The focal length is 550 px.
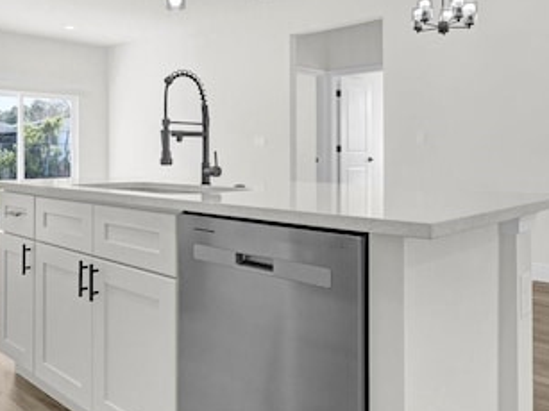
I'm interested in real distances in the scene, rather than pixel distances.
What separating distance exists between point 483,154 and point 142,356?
147 inches

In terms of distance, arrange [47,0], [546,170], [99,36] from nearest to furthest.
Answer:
[546,170] < [47,0] < [99,36]

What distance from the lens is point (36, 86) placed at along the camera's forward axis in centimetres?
749

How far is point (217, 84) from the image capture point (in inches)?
266

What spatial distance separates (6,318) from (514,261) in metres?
2.10

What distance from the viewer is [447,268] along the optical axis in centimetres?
130

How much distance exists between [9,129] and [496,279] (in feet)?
24.1

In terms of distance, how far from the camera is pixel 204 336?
1.52 metres

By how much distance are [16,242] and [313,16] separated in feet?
14.1

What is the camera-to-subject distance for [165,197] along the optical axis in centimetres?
163

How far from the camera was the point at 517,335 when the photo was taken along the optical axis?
155 cm

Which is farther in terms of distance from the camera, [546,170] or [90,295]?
[546,170]

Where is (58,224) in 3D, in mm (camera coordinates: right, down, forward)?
(-841, 71, 2079)

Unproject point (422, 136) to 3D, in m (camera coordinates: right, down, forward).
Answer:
(1.29, -0.62, 5.01)

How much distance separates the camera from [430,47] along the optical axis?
4.90 metres

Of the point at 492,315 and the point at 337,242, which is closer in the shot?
the point at 337,242

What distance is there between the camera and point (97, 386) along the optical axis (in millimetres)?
1917

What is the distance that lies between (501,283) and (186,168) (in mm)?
6140

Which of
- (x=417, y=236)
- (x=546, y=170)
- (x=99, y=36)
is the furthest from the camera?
(x=99, y=36)

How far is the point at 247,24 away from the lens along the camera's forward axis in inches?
251

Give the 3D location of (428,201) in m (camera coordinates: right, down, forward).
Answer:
(0.39, -0.02, 1.48)

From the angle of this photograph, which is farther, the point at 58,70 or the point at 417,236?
the point at 58,70

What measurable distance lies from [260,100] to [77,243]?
4.61 m
